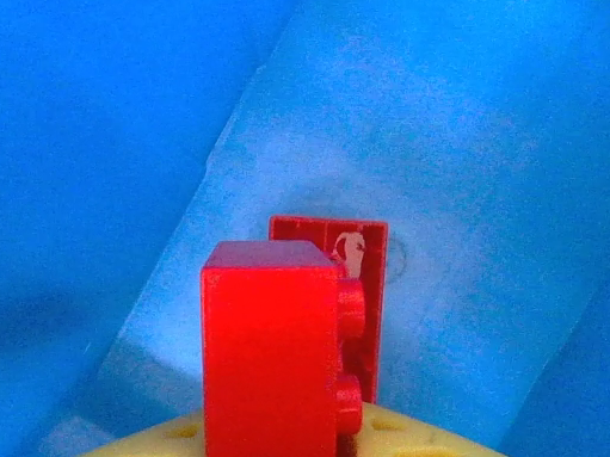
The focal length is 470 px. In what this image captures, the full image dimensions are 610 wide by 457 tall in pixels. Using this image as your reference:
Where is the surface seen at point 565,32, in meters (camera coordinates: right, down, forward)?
(0.082, -0.061, 0.154)

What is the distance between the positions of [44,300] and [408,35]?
13.0 cm

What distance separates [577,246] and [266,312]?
0.128 metres

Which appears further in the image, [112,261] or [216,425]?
[112,261]

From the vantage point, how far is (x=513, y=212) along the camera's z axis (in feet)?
0.498

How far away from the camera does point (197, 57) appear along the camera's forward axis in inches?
3.97

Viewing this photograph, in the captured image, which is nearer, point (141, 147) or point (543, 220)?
point (141, 147)

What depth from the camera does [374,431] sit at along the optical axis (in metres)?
0.076

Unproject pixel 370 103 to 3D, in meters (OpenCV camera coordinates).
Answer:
(0.021, -0.040, 0.151)

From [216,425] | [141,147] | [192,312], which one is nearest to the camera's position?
[216,425]

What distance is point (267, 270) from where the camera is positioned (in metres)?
0.062

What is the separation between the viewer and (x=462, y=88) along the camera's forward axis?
0.153 meters

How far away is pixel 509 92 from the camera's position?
153 mm

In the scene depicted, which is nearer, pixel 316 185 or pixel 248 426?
pixel 248 426

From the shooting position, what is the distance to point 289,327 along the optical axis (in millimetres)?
64

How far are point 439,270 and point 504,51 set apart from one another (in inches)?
2.84

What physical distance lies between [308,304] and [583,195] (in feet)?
0.416

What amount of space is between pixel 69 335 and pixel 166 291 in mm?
41

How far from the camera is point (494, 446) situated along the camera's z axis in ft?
0.488

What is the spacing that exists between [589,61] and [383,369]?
117mm

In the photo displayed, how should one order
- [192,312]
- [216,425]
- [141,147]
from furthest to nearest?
[192,312], [141,147], [216,425]

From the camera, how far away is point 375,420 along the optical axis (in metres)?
0.081

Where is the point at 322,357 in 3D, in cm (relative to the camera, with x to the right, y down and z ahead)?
(0.2, 1.8, 6.5)
